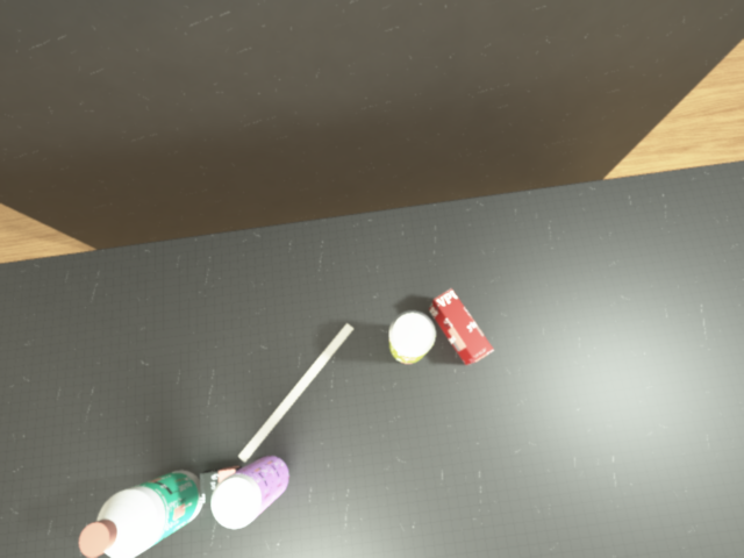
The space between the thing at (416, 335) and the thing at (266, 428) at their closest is 0.057 m.
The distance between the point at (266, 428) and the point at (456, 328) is 0.298 m.
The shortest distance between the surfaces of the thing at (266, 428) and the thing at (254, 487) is 0.013 m.
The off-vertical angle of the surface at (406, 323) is 90 deg.
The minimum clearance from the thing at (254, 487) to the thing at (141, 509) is 0.067 m.
